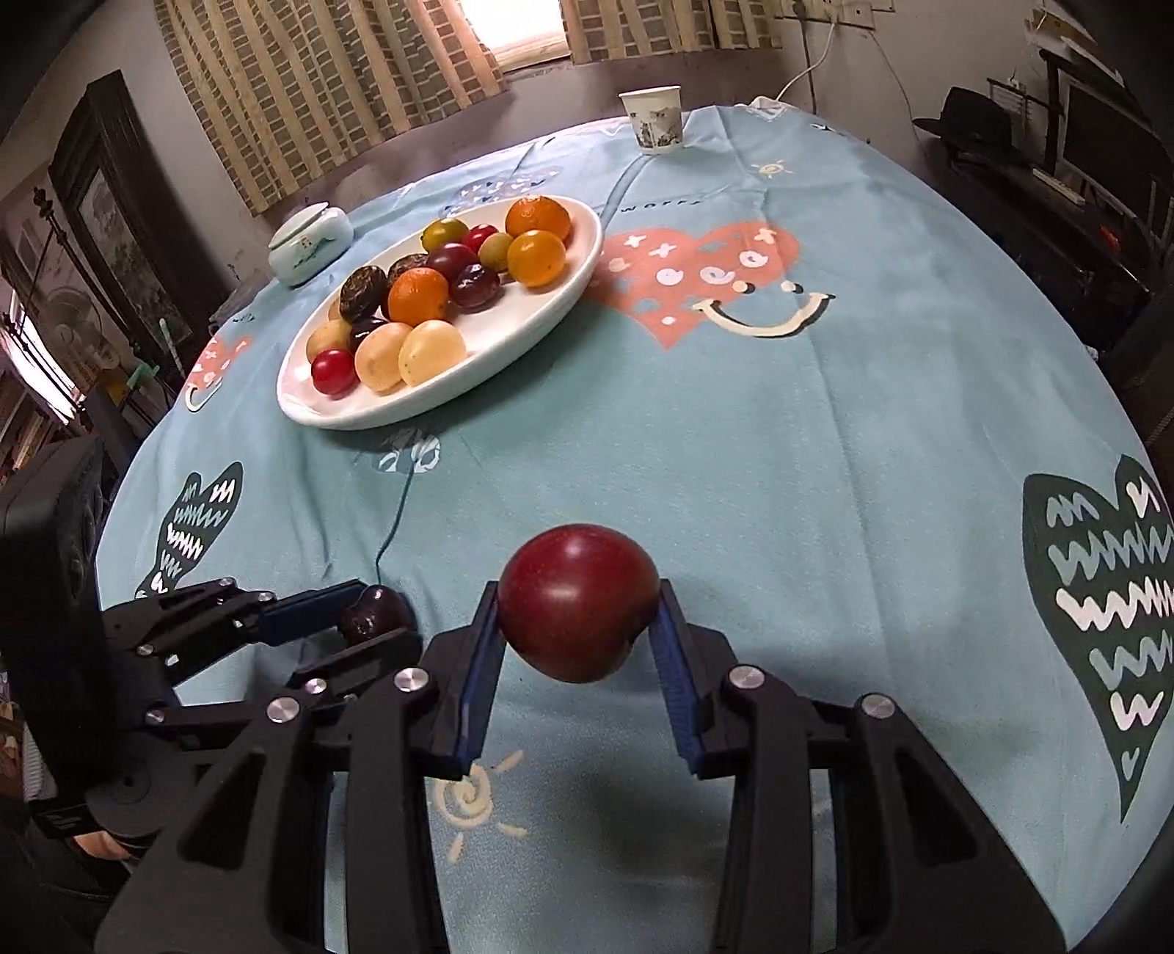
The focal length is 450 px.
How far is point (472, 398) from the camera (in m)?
0.239
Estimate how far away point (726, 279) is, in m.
0.242
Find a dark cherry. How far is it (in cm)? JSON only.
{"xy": [381, 610], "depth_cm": 15.9}
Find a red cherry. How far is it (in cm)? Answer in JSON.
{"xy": [580, 591], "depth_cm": 9.4}
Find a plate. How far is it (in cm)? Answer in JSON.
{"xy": [503, 343], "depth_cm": 20.4}
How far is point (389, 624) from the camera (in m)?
0.158
